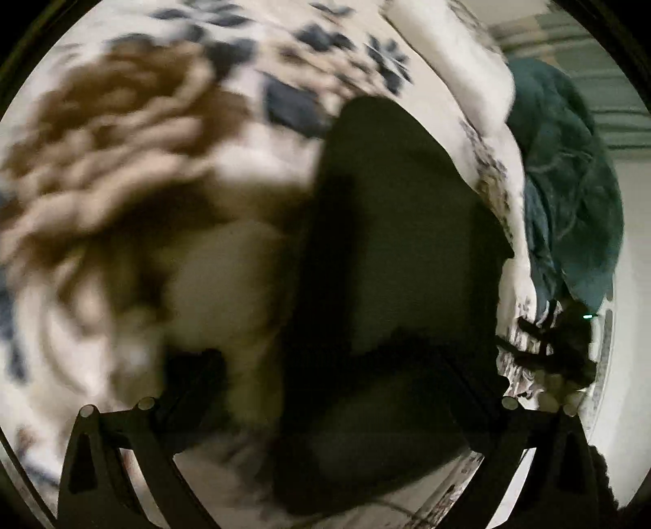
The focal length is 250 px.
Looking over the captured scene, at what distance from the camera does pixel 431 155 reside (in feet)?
0.611

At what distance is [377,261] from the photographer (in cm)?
14.7

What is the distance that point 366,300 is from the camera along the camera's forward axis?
142mm

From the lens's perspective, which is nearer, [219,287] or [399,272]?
[219,287]

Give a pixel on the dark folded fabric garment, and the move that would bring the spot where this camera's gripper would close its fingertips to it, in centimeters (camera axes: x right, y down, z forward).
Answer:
(391,285), offset (3.8, -2.9, 2.1)

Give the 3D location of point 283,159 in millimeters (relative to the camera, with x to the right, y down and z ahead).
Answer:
(-23, -59, 116)

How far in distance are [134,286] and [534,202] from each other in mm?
692

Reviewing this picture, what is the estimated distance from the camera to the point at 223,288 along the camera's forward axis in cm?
10.2

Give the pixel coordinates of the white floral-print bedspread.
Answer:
[134,195]

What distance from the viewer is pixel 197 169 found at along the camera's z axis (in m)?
0.091

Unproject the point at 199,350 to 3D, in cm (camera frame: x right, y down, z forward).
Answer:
(-5.7, 3.3, 9.6)

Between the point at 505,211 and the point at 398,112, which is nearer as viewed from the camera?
the point at 398,112

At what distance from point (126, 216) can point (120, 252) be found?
15 millimetres

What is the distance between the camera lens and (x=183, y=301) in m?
0.092

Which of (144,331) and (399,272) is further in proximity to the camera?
(399,272)

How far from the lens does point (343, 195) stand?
137 millimetres

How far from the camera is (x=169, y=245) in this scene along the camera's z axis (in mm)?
88

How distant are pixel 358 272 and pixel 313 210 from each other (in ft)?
0.138

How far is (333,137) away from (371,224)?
5.8 cm
